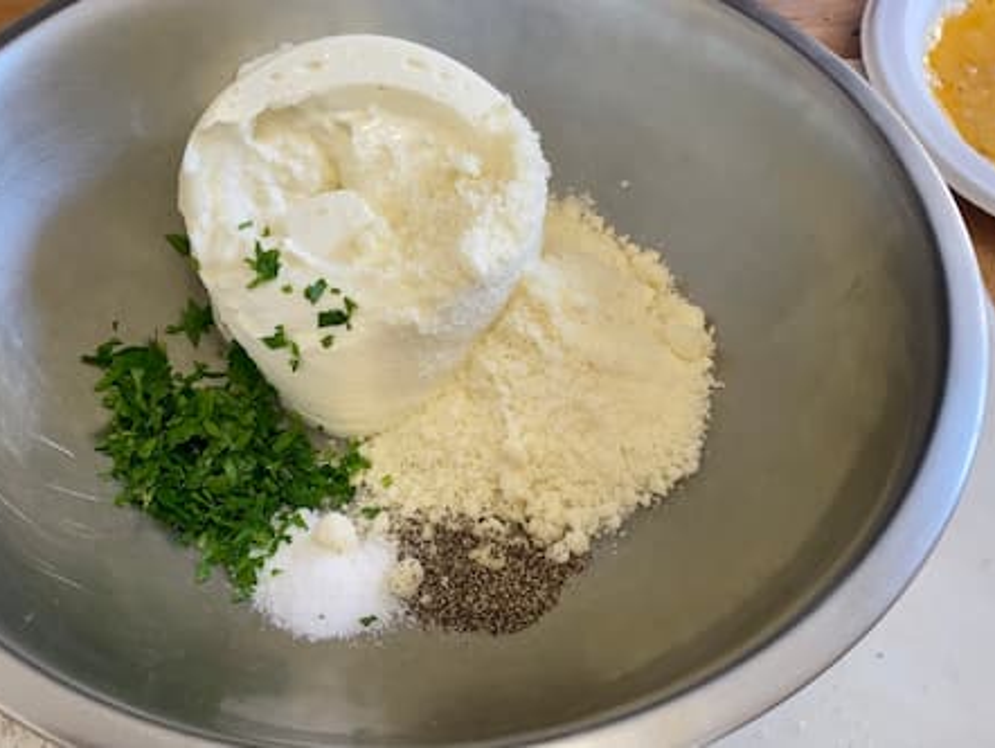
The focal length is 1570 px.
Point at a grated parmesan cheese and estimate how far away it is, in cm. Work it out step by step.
Pixel: (561, 402)
Endpoints: (444, 519), (674, 285)
Span in the image = sqrt((674 - 444)**2 + (519 - 285)**2) = 328 px
Actual span ~ 8.4 cm
Depth = focal length * actual span / span in the image = 1570 * 8.4 / 328 = 40.2 cm
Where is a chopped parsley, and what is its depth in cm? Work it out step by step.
Pixel: (214, 456)
Endpoints: (84, 359), (298, 519)
Span in the image = sqrt((298 - 84)**2 + (519 - 359)**2) = 267 px
Actual span ~ 6.8 cm
Depth = focal length * actual span / span in the image = 1570 * 6.8 / 267 = 40.0 cm
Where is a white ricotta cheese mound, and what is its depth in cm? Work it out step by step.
Pixel: (361, 221)
Endpoints: (343, 433), (374, 37)
Span in the image = sqrt((374 - 343)**2 + (433 - 37)**2) = 397 px
Actual span ~ 10.0 cm
Depth = focal length * actual span / span in the image = 1570 * 10.0 / 397 = 39.5 cm
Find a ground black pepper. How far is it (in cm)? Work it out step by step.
Pixel: (482, 584)
Endpoints: (401, 553), (561, 589)
Span in the image = sqrt((561 - 401)**2 + (589 - 553)**2) = 164 px
Actual span ~ 4.1 cm
Depth = focal length * actual span / span in the image = 1570 * 4.1 / 164 = 39.2 cm
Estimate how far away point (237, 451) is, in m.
0.400
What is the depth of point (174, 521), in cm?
39.6
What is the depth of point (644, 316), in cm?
42.0
